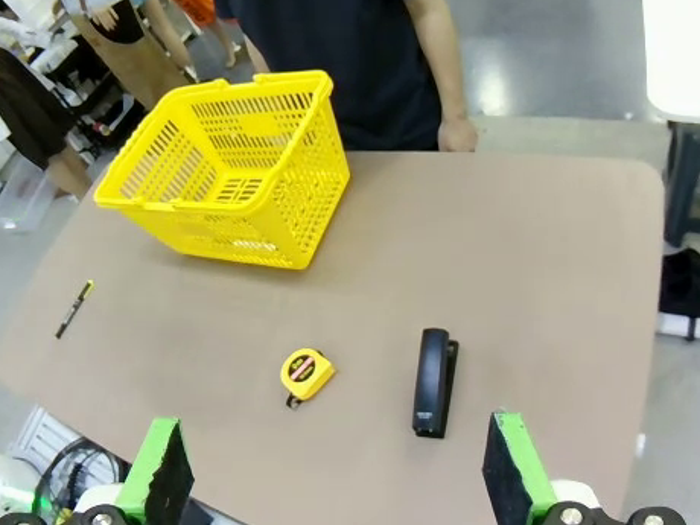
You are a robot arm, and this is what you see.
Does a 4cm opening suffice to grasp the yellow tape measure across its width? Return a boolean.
False
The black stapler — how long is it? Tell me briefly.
Measured along its longest side, the black stapler is about 12.0cm.
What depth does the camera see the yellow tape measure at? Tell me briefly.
From the lens, the yellow tape measure is about 67.7cm away.
